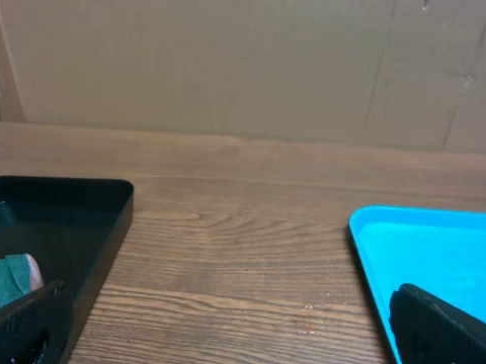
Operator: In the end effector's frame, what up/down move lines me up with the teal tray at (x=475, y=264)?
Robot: The TCP, moving up or down in the end effector's frame to center on the teal tray at (x=475, y=264), needs to go 152 millimetres down.
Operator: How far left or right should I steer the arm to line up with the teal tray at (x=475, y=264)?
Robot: The left/right displacement of the teal tray at (x=475, y=264) relative to the tool tip is 251 millimetres right.
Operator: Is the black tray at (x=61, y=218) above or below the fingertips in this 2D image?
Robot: In the 2D image, the black tray at (x=61, y=218) is above the fingertips.
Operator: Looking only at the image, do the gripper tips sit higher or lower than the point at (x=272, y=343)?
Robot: The gripper tips are higher in the image.
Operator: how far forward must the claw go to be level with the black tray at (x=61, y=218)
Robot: The approach depth from the fingertips to the black tray at (x=61, y=218) is about 255 millimetres.
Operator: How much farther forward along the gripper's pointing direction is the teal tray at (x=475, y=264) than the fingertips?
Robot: Depth-wise, along the approach, the teal tray at (x=475, y=264) lies in front of the fingers by 196 millimetres.
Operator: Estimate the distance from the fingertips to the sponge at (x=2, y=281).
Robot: Distance from the claw tips to the sponge at (x=2, y=281) is estimated at 256 millimetres.
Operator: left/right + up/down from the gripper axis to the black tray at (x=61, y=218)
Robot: Aligning the claw with the black tray at (x=61, y=218) in gripper coordinates takes 201 millimetres left and 135 millimetres down.
